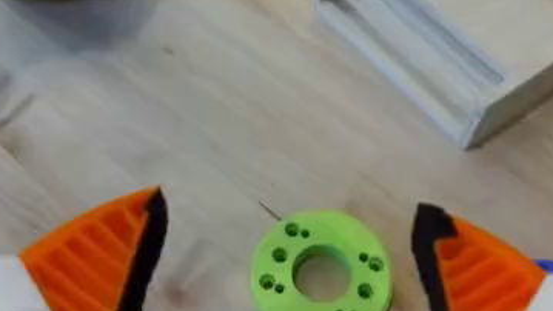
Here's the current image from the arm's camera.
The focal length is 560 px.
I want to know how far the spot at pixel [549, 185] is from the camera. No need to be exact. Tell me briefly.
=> The depth is 395 mm.
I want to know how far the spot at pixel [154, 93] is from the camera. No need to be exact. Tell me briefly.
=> The depth is 446 mm.
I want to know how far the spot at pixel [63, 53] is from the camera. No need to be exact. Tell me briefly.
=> The depth is 470 mm.
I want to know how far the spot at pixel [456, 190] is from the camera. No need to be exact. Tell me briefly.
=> The depth is 395 mm.
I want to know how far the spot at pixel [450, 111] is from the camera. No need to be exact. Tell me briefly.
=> The depth is 418 mm.
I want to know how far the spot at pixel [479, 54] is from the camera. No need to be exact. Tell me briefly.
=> The depth is 393 mm.
